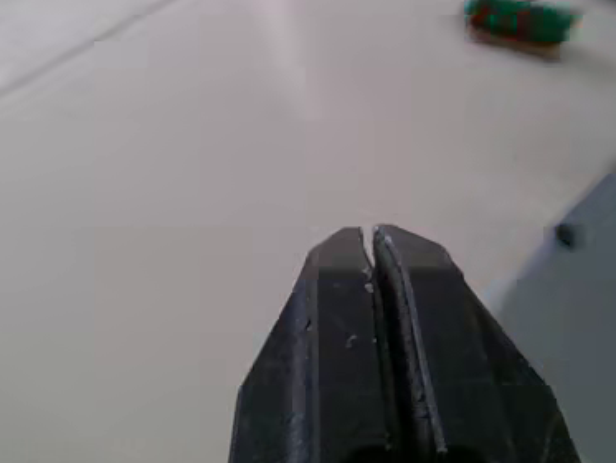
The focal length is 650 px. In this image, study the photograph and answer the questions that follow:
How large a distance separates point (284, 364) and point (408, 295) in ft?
0.05

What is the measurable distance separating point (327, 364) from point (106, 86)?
20.7 cm

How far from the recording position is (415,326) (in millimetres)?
70

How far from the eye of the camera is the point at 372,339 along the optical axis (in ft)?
0.23

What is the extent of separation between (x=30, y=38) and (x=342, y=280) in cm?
22.6

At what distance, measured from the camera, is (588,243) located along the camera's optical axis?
14.7cm

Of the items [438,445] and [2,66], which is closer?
[438,445]

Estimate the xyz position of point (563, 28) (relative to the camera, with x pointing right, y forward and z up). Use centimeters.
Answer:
(11.3, 28.1, 8.9)

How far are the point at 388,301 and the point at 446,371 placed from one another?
1.4 centimetres

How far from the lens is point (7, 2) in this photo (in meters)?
0.26

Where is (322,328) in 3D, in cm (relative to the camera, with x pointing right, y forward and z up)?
(0.2, 7.0, -1.0)

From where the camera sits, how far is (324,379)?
0.210 ft

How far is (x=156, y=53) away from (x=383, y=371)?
0.727 ft

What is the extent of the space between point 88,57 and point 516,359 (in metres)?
0.23

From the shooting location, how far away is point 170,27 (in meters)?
0.27

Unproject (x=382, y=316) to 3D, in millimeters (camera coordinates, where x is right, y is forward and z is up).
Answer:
(9, 76, -10)

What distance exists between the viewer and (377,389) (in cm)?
6.4

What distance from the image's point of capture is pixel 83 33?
0.26 metres

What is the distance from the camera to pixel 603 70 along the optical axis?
11.73 inches
